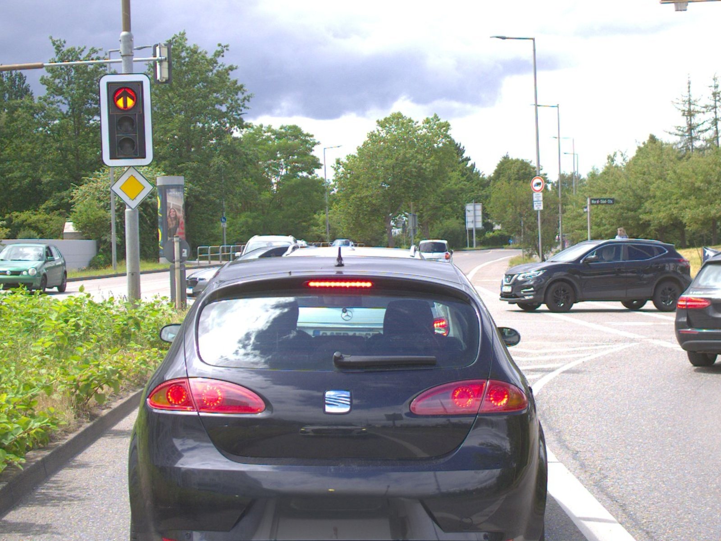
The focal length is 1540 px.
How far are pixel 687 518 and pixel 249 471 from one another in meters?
3.63

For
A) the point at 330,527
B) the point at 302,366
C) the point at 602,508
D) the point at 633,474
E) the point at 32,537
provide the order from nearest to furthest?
the point at 330,527 → the point at 302,366 → the point at 32,537 → the point at 602,508 → the point at 633,474

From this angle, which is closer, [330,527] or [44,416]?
[330,527]

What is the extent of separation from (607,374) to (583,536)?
1030 centimetres

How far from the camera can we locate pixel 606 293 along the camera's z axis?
3398cm

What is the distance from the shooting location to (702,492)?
9668 millimetres

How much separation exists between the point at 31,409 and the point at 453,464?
5.47m

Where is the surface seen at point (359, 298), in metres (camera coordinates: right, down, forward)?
(0.00, 0.11, 6.27)

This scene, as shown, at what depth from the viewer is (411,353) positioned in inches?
254

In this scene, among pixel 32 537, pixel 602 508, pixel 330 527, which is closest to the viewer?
pixel 330 527

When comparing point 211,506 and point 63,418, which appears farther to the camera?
point 63,418

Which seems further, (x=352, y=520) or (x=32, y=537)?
(x=32, y=537)

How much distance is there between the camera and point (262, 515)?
5.74 metres

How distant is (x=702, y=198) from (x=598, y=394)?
5721cm

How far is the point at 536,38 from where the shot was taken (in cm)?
6743

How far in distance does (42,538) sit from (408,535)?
282 centimetres

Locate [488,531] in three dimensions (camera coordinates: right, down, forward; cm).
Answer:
(48, 98, 583)

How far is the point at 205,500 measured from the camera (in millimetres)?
5900

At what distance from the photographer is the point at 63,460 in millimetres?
10050

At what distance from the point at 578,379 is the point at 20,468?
10581 mm

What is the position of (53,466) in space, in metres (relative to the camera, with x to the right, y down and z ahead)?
(-1.93, 1.22, 9.71)

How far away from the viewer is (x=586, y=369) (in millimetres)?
18953

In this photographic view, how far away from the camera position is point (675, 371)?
61.2 ft
